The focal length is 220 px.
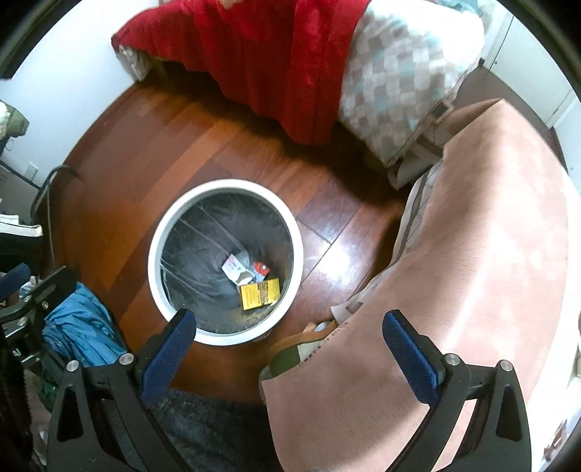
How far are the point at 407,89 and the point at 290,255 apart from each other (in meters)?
0.343

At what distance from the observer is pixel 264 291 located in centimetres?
49.1

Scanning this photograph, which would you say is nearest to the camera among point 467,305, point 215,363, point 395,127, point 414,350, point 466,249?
point 414,350

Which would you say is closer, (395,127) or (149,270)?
(149,270)

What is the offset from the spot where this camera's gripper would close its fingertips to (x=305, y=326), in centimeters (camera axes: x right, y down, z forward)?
(4.0, 15.6, 38.9)

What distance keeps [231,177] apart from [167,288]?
42.7 centimetres

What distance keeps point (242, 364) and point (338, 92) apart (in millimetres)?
666

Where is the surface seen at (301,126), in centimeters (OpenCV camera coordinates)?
(3.2, -31.0, 51.6)

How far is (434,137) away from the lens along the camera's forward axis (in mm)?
344

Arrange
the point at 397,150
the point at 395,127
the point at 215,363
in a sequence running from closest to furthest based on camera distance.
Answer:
the point at 395,127 → the point at 397,150 → the point at 215,363

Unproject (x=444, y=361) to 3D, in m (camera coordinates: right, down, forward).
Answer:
(0.057, 0.042, 0.060)

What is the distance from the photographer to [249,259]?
0.542m

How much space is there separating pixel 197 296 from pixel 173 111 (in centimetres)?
86.0

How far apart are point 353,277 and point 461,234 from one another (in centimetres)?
40.0

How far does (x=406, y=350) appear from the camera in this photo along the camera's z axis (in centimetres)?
7.7

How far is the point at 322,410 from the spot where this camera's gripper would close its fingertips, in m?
0.092

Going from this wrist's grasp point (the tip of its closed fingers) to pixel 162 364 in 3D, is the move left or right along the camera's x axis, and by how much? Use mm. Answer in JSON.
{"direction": "left", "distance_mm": 49}

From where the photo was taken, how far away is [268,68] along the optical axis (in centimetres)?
40.7

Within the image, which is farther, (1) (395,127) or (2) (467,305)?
(1) (395,127)

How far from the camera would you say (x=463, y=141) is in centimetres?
23.8

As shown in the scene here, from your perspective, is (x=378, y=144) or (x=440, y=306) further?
(x=378, y=144)

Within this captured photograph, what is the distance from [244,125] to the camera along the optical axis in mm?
690

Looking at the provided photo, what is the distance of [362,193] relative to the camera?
594 millimetres

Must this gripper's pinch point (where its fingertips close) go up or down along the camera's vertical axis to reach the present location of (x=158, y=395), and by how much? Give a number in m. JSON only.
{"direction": "down", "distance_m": 0.019}

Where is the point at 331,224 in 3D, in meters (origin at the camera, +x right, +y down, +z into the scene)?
(0.112, -0.059, 0.579)

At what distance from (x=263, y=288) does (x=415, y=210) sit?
35.2 centimetres

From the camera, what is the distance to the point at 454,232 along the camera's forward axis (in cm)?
16.3
